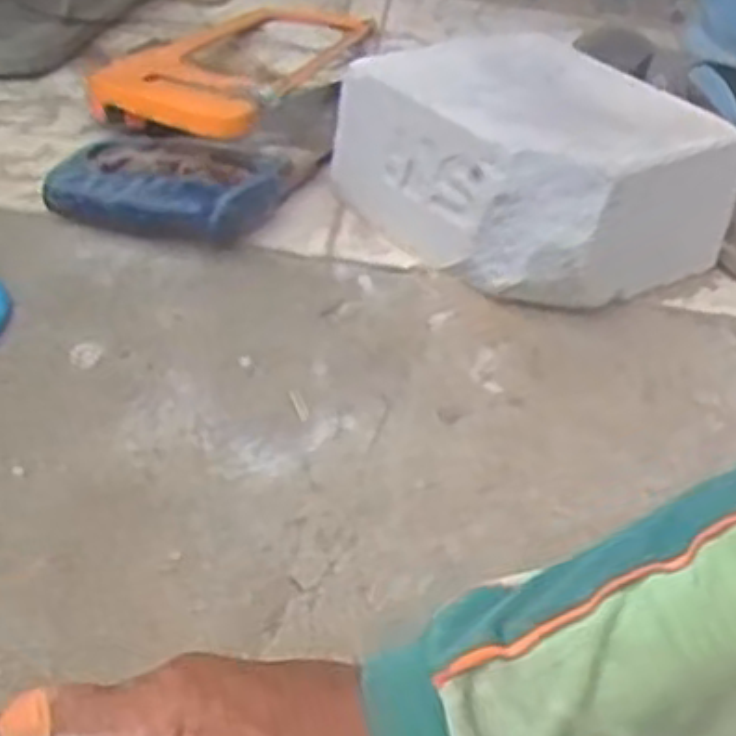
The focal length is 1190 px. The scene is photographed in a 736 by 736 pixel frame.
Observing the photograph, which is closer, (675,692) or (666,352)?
(675,692)

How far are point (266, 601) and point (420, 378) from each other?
16.2 centimetres

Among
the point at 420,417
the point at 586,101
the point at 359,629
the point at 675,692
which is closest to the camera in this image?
the point at 675,692

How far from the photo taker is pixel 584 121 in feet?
2.315

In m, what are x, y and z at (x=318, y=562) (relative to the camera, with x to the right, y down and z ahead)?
(-0.025, 0.098, 0.607)

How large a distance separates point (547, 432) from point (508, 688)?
0.284 meters

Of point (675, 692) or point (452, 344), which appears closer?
point (675, 692)

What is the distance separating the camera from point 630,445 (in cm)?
66.4

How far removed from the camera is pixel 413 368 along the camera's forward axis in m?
0.686

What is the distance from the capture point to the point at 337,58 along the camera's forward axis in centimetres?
99.7

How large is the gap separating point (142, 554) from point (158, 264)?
0.186 metres

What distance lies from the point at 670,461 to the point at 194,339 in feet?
0.907

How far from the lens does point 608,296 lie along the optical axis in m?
0.717

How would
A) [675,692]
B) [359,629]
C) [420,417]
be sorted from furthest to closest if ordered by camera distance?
[420,417], [359,629], [675,692]

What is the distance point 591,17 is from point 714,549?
944mm

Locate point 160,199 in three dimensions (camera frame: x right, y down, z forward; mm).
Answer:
(-123, -100, 700)

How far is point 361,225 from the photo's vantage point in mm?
761

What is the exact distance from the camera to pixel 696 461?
2.173ft

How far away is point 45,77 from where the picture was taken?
2.911 feet

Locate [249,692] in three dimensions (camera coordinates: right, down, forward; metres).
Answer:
(-0.040, 0.110, 0.408)

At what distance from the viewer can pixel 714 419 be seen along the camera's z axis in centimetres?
68.9

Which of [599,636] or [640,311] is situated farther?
[640,311]

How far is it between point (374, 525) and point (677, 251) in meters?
0.267
